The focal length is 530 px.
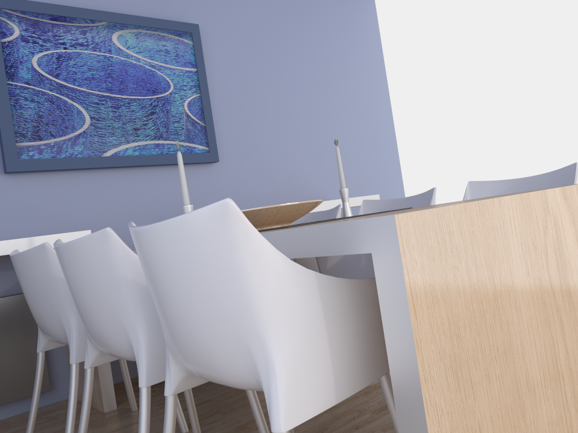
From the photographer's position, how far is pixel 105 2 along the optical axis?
3.14 metres

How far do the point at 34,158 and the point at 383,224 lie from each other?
7.57 ft

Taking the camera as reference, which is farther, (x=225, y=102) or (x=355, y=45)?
(x=355, y=45)

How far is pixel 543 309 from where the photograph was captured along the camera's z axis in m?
1.28

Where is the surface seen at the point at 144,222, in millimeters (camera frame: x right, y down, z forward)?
(-854, 36, 3150)

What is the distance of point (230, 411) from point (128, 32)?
2.22 m

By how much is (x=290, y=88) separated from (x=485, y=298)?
3114mm

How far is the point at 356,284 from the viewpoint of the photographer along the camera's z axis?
1115 millimetres

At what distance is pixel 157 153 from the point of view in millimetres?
3174

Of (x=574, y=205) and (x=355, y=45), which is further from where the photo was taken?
(x=355, y=45)

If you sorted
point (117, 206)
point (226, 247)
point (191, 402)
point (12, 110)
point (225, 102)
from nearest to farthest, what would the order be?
point (226, 247) < point (191, 402) < point (12, 110) < point (117, 206) < point (225, 102)

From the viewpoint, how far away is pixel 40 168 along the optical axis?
275 cm

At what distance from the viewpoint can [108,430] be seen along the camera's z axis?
2193mm

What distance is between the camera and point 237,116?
366 cm

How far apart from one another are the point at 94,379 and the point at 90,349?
2.93 feet

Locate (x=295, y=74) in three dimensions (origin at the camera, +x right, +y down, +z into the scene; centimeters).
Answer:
(5, -108, 405)

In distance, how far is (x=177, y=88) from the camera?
3309 millimetres

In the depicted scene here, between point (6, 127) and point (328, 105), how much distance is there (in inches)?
93.6

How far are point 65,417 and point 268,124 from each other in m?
2.28

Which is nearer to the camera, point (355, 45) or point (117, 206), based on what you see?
point (117, 206)

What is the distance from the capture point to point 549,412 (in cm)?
125

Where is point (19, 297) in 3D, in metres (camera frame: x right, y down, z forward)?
(-1.32, 0.40, 2.61)

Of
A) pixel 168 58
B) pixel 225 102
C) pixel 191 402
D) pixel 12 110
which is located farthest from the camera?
pixel 225 102
